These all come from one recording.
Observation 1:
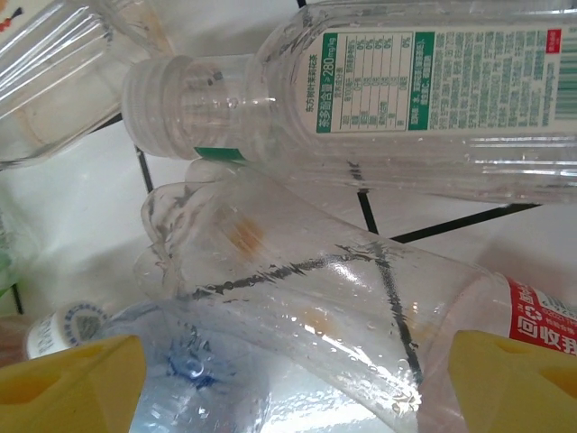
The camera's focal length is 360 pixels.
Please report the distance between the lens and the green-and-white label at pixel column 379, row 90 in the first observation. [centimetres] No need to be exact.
10 cm.
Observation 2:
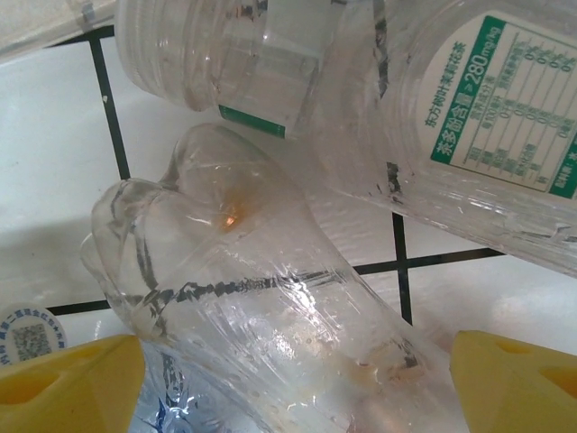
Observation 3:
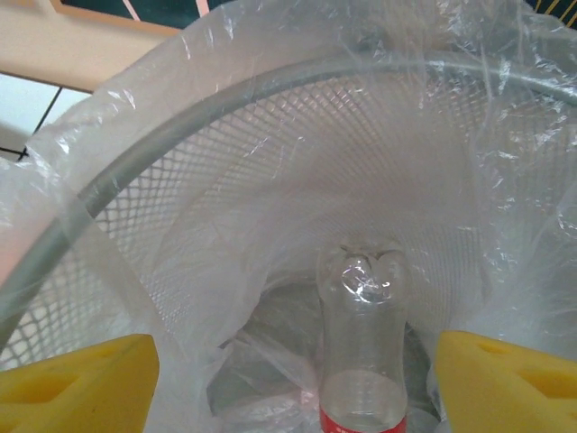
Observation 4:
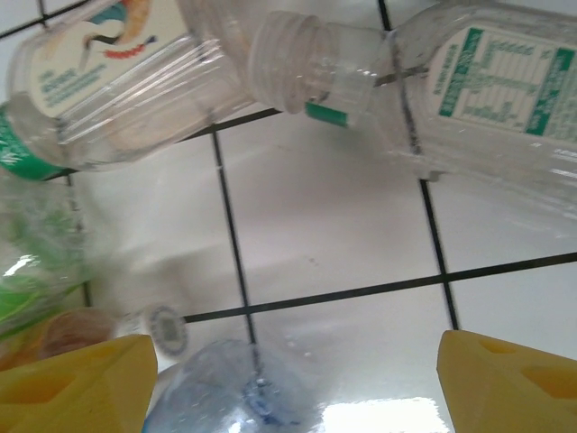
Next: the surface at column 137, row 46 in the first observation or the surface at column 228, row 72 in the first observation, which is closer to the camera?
The surface at column 228, row 72 in the first observation sits closer.
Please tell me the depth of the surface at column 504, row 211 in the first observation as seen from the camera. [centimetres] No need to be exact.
Somewhere near 15 cm.
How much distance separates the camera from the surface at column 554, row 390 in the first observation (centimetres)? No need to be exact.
Looks like 6 cm.
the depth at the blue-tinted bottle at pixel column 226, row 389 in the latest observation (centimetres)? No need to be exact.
15 cm from the camera.
